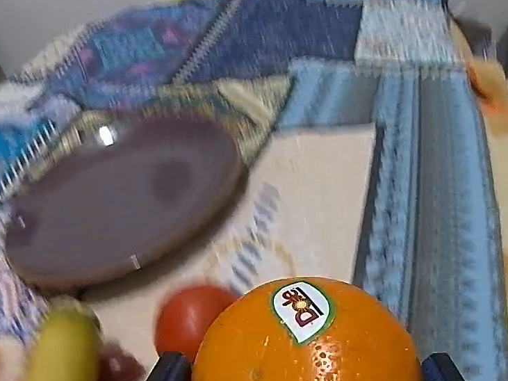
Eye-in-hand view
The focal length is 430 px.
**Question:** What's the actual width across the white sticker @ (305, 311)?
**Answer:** 1.3 cm.

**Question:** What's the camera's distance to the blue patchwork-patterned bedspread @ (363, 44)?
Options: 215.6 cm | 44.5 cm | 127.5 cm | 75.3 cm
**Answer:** 44.5 cm

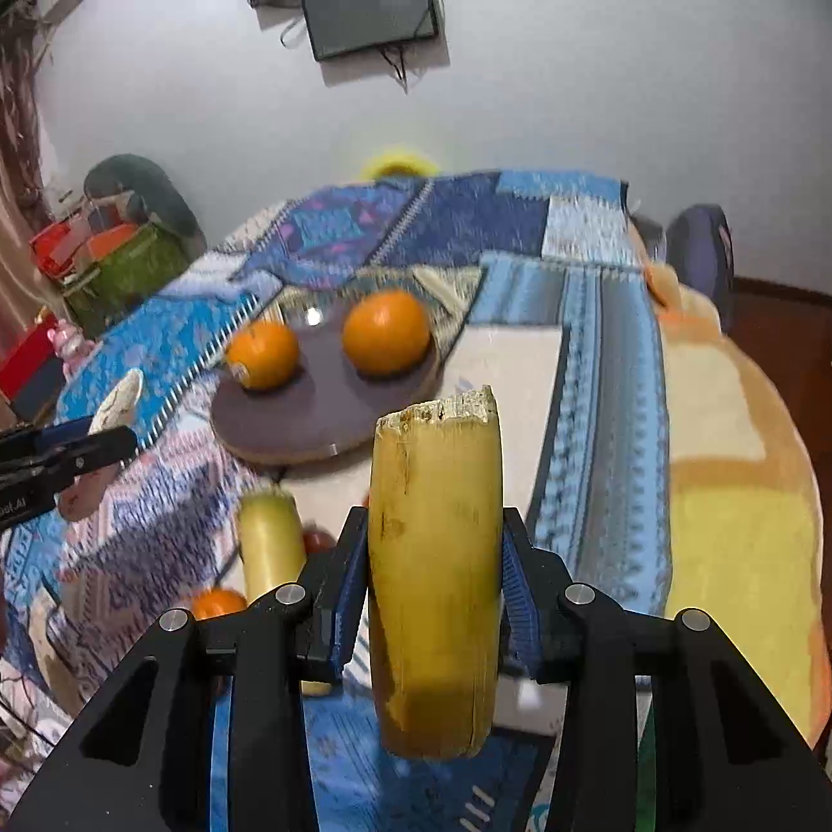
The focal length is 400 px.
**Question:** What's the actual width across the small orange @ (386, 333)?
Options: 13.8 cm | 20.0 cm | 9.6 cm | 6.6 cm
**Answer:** 6.6 cm

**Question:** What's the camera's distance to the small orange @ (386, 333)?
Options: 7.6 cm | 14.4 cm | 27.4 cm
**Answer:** 27.4 cm

